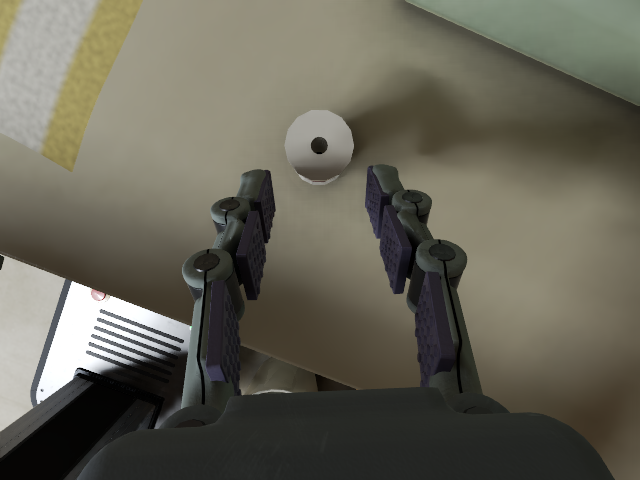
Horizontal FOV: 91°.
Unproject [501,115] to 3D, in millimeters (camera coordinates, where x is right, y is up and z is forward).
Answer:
(107, 73, 187)

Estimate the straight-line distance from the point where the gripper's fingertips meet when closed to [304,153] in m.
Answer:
0.03

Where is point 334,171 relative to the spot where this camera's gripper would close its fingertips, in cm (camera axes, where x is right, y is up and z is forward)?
(0.6, 1.8, 0.7)

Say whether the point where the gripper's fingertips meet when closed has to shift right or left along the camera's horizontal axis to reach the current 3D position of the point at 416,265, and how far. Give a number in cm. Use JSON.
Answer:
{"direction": "right", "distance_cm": 3.0}

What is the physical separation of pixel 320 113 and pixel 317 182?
0.160ft

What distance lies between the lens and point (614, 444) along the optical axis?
21.3 centimetres

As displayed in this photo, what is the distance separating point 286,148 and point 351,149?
0.098 ft

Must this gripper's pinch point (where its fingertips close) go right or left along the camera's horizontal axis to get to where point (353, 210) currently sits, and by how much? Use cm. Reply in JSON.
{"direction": "right", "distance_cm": 2.0}

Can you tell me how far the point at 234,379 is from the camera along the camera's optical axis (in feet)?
0.26

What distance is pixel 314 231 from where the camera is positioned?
0.19 meters

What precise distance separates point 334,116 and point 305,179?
50 millimetres

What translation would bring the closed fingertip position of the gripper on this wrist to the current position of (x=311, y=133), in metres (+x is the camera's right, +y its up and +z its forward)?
(-0.004, 0.035, 0.005)

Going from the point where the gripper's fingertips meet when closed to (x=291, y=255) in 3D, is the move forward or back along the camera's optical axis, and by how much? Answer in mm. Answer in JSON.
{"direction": "forward", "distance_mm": 57}

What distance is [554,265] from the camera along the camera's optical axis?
19.8 cm

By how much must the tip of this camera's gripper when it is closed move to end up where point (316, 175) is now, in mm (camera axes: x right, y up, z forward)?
(-2, 16, 8)

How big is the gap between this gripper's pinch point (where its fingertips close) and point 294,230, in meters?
0.06

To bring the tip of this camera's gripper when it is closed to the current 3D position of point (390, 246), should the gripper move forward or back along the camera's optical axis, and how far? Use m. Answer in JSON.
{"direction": "back", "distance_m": 0.026}

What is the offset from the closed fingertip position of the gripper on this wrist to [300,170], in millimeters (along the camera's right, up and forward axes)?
(-9, 18, 7)

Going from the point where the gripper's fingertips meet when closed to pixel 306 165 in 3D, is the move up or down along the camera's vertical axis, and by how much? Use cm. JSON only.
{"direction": "up", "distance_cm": 2.1}

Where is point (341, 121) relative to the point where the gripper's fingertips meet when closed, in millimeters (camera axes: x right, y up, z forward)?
(9, 40, 5)
